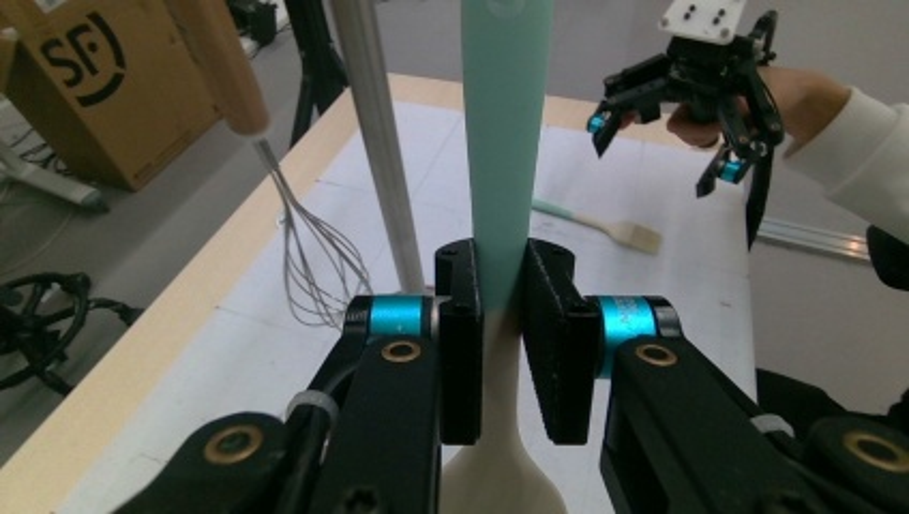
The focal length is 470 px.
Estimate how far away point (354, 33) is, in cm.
19.4
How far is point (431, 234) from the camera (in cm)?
52.0
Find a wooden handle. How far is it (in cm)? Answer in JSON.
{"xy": [232, 65], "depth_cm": 16.1}
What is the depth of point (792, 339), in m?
1.11
